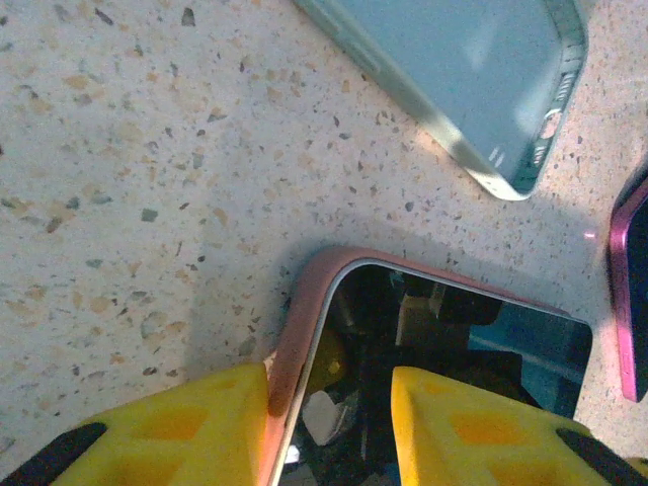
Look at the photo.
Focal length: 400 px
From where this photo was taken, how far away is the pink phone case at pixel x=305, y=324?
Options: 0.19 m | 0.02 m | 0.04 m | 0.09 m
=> 0.09 m
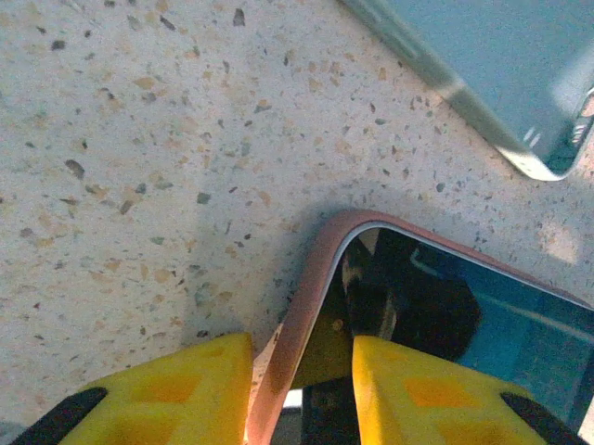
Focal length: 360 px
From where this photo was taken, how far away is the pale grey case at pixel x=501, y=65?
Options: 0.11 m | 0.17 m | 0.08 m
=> 0.11 m
